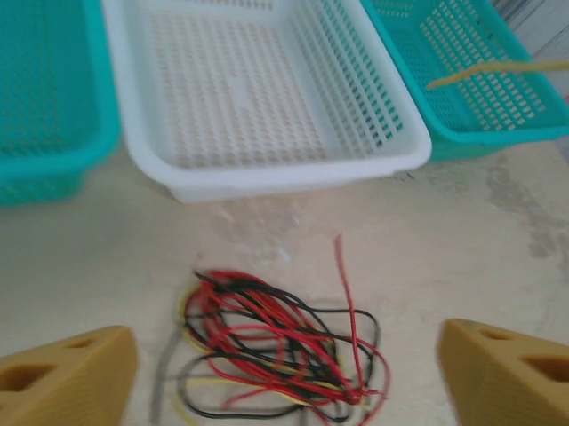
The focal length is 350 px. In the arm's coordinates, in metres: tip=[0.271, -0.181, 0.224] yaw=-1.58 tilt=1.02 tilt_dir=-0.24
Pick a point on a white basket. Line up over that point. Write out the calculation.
White basket: pixel (250, 97)
Going straight down, the gripper lands at: (188, 381)
Error right in the picture: about 0.028 m
Error up in the picture: about 0.301 m
Picture right, in the arm's axes = (cos(yaw), sin(yaw)) = (cos(-1.58), sin(-1.58)) = (-0.009, -1.000)
Picture up, in the arm's axes = (-sin(yaw), cos(yaw)) = (1.000, -0.009)
Move = error right * picture right + error up * picture up = 0.028 * (-0.009, -1.000) + 0.301 * (1.000, -0.009) = (0.301, -0.031) m
Target = tip + move = (0.271, -0.181) + (0.301, -0.031) = (0.572, -0.212) m
Distance to move = sqrt(0.301^2 + (-0.031)^2) = 0.303 m
Lined up before the move (within 0.02 m)? 0.303 >= 0.02, so no
